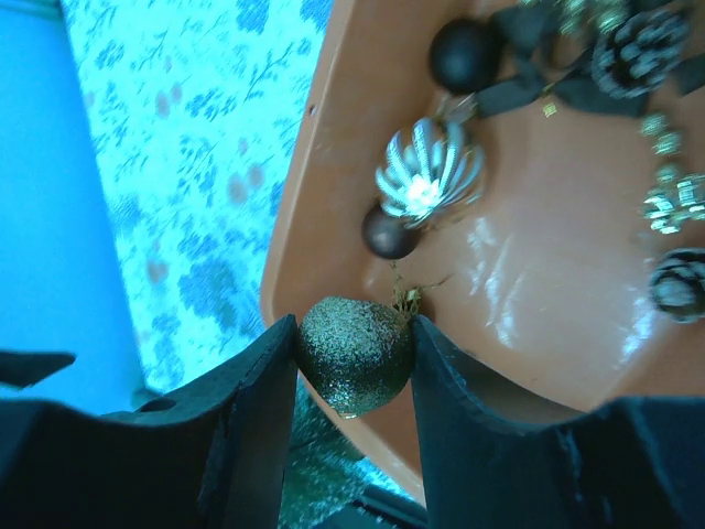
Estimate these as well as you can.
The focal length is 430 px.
1. Suppose a robot must pull the frosted pinecone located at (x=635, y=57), not push it, so it ends up further off-centre in the image. Which side of the frosted pinecone should the gripper hold, right or left?
Right
2. If someone looked at this image through the back of the sheet, on which side of the frosted pinecone would they see the gold glitter ball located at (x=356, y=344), left or right?
Right
3. If a loop walks image rows from top to bottom, which of the gold glitter ball or the frosted pinecone does it hit first?
The frosted pinecone
4. Which statement about distance from the camera is false: the frosted pinecone is nearer or the gold glitter ball is nearer?
The frosted pinecone is nearer
5. Would the frosted pinecone need a longer hook than the gold glitter ball to pull it in to the camera?
Yes
